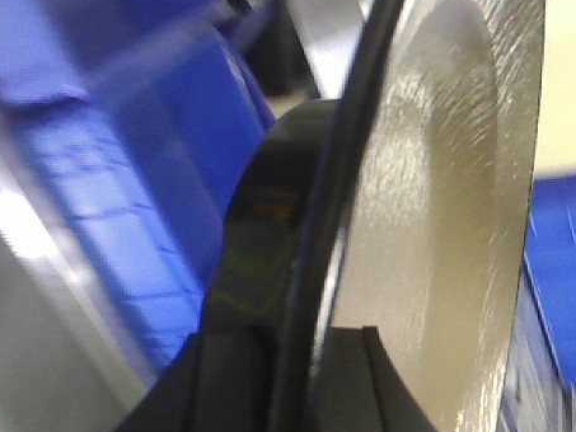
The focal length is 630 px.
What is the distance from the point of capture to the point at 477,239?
24.1cm

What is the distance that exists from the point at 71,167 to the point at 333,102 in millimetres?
716

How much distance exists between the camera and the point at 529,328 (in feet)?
4.065

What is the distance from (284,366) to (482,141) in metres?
0.165

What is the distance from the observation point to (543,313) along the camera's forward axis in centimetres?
133.7

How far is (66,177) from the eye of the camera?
0.798 meters

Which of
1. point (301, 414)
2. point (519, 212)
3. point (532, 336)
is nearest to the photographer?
point (301, 414)

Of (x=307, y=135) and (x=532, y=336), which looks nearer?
(x=307, y=135)

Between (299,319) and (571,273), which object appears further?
(571,273)

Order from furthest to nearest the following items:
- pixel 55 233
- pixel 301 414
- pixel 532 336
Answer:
pixel 532 336
pixel 55 233
pixel 301 414

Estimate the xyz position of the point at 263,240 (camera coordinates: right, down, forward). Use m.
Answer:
(-0.004, 0.004, 0.109)

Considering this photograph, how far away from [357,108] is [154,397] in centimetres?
5.1

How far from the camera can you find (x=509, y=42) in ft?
0.673

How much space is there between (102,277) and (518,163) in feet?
2.359

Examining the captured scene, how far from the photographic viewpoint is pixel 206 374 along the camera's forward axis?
9.3 cm

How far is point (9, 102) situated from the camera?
74.5 cm

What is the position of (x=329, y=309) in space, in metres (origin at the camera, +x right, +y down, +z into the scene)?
(0.006, 0.013, 0.086)

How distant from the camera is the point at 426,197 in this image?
212 millimetres

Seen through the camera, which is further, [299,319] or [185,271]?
[185,271]

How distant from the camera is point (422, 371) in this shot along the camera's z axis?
22.3 cm

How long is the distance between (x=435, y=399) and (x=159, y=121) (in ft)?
2.500

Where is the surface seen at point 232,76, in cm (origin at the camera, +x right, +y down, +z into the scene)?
(-8.7, -21.7, 97.2)
